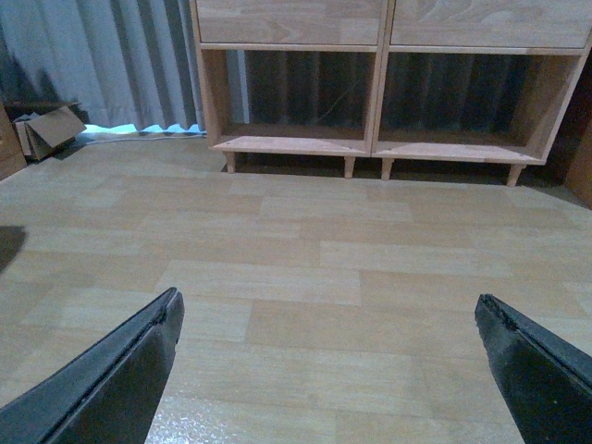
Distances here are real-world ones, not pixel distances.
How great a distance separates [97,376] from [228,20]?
48.45 inches

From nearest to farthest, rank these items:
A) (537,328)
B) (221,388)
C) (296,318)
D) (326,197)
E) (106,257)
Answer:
(537,328) → (221,388) → (296,318) → (106,257) → (326,197)

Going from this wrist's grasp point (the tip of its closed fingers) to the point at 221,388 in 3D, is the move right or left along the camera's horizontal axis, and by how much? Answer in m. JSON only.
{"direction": "left", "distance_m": 0.140}

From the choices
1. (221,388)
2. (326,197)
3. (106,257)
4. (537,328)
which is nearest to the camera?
(537,328)

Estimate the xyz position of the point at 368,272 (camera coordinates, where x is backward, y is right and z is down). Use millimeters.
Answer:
(-914, 181, 112)

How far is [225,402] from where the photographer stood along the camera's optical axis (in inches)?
24.71

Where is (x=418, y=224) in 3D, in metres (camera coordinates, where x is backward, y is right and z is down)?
(-1.096, 0.366, -0.008)

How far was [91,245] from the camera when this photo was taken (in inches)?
39.48

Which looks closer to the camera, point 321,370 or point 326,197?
point 321,370

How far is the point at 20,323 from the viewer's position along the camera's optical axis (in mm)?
770

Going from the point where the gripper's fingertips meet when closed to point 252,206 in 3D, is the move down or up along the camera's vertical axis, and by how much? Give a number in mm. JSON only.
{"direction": "up", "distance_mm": 86}

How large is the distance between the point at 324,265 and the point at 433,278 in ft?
0.877

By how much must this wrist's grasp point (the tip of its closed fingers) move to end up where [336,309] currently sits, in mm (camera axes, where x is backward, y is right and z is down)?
(-708, 80, 159)

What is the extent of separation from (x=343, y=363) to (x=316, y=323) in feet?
0.365

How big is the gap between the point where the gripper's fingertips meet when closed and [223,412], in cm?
59.7

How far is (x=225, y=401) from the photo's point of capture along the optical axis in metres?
0.630

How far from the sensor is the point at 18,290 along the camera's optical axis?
855 millimetres

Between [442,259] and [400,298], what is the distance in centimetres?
19.9

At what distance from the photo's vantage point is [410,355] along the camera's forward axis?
70.6 cm

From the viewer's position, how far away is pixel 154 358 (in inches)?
3.33

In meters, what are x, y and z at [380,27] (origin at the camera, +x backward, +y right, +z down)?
(-1.077, 0.250, -0.587)

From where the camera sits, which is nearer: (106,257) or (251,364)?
(251,364)

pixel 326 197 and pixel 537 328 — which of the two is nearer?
pixel 537 328

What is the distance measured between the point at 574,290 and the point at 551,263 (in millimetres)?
101

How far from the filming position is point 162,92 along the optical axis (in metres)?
1.674

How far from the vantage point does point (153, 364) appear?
0.084m

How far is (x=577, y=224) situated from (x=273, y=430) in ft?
3.526
